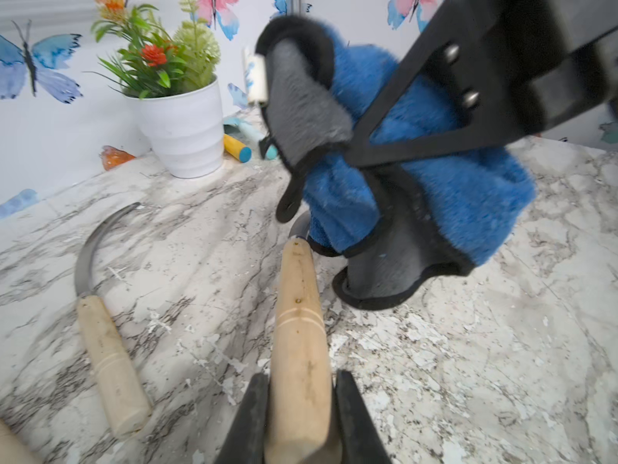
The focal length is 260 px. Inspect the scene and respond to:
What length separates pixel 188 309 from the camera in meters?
0.238

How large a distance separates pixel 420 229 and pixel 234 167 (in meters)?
0.341

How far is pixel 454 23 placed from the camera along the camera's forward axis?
0.111m

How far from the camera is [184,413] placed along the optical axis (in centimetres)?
18.0

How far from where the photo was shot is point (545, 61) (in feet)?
0.323

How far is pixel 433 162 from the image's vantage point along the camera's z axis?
0.436 ft

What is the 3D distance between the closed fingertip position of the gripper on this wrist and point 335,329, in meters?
0.138

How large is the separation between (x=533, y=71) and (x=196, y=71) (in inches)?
14.57

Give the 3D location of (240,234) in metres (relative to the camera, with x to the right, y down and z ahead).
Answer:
(-0.083, 0.003, 0.310)

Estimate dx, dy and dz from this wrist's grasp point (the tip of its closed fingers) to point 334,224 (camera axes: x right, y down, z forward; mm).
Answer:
(22, -57, 74)

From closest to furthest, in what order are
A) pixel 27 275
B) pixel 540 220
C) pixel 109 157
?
1. pixel 27 275
2. pixel 540 220
3. pixel 109 157

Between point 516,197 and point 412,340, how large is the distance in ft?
0.452

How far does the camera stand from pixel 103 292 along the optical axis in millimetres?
250

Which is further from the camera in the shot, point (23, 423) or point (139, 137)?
point (139, 137)

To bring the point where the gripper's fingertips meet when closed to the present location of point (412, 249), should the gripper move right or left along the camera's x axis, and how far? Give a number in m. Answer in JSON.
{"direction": "right", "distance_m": 0.065}

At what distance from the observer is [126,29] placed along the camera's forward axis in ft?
0.968

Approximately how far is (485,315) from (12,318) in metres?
0.438

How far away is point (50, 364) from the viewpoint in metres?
0.201

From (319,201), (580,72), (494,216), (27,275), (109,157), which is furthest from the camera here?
(109,157)

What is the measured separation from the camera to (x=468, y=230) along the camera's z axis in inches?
5.32

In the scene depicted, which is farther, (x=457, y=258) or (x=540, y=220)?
(x=540, y=220)

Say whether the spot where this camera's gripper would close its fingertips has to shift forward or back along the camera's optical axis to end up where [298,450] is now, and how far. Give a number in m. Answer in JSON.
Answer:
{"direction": "back", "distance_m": 0.032}

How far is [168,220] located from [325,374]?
1.041ft

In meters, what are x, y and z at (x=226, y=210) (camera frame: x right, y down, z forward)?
(-0.111, -0.026, 0.341)

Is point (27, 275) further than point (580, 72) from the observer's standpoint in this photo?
Yes

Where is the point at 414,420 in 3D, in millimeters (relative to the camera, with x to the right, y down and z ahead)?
(71, 121, 181)

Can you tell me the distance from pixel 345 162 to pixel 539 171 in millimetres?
426
